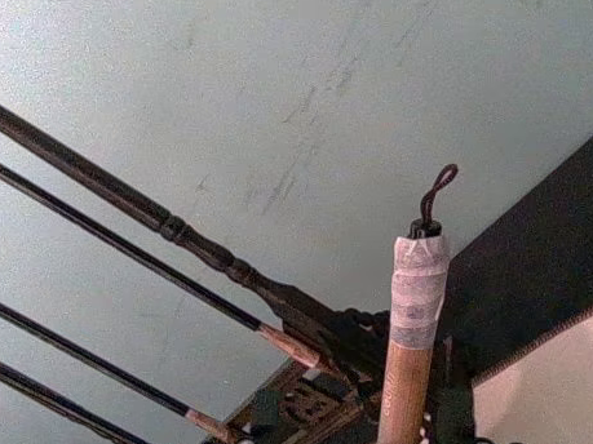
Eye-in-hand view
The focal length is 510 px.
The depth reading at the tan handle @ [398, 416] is 0.160 m.
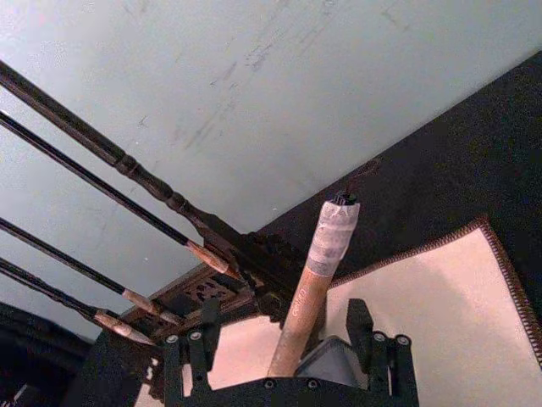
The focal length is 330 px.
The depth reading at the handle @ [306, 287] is 0.146 m.
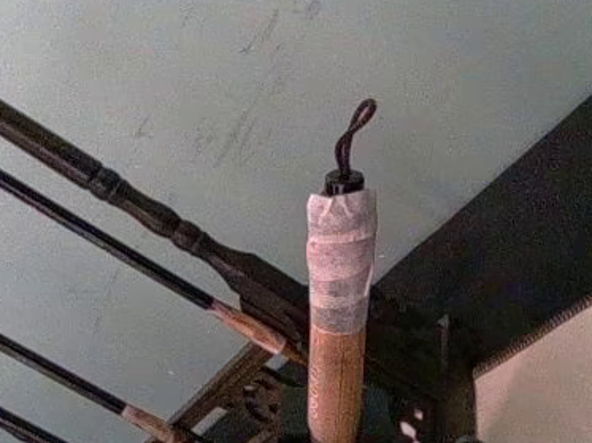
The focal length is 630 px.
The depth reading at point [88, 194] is 0.518 m.
